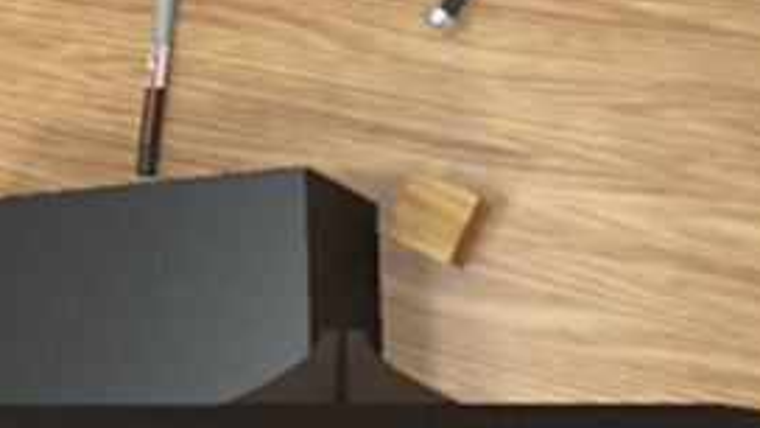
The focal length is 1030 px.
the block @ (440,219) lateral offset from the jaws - Right 3.3 centimeters.
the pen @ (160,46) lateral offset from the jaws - Left 7.4 centimeters.
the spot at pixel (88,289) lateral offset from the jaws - Left 8.4 centimeters.
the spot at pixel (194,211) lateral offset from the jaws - Left 4.8 centimeters.
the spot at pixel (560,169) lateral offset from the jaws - Right 7.8 centimeters.
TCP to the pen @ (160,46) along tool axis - 29.9 centimeters.
